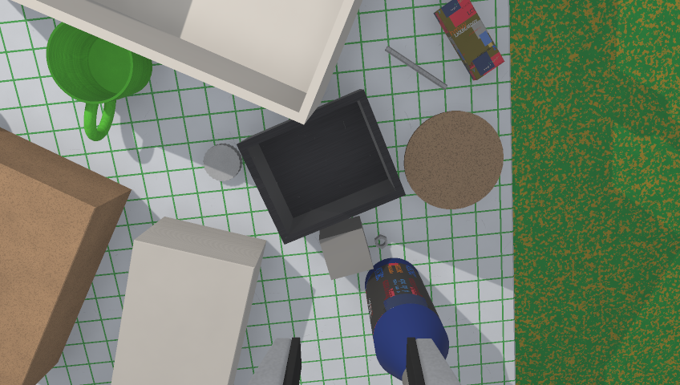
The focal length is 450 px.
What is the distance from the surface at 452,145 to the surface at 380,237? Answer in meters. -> ~0.122 metres
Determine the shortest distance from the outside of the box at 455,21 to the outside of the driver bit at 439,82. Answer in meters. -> ~0.024 metres
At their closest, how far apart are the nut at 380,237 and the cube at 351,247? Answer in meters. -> ~0.008 metres
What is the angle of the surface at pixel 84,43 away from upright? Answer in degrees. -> ~7 degrees
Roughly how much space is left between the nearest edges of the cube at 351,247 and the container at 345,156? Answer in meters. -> ~0.014 metres
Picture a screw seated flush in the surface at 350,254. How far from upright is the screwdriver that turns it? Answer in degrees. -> ~0 degrees
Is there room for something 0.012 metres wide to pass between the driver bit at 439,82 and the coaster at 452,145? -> Yes
